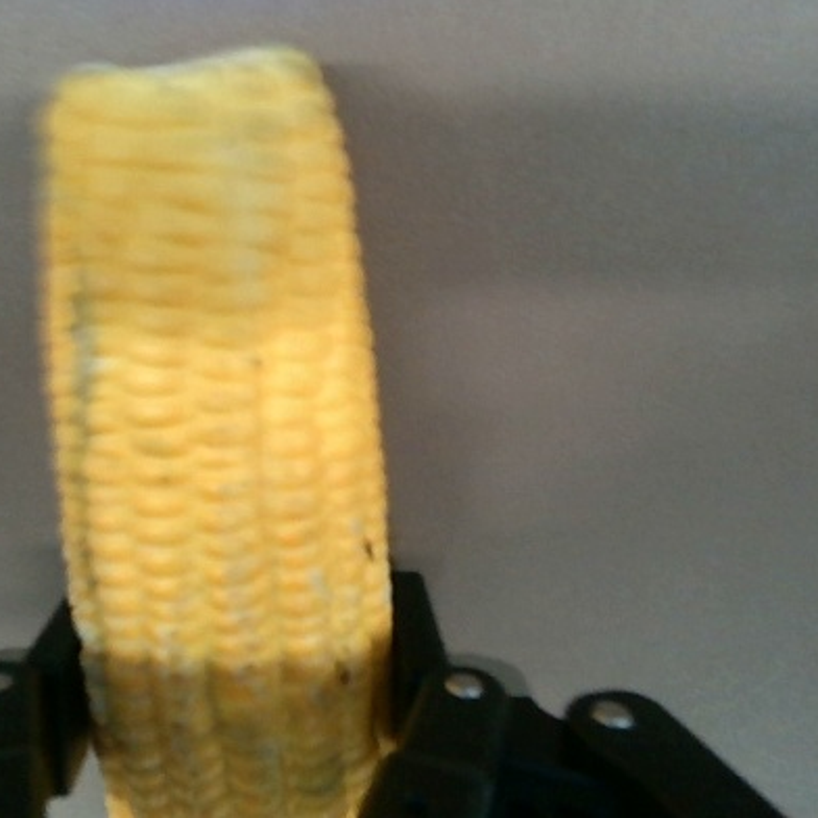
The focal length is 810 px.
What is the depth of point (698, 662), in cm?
15.9
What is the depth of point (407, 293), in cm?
13.5
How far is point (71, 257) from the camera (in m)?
0.110
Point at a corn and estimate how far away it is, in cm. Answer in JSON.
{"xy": [209, 357], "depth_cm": 11.1}
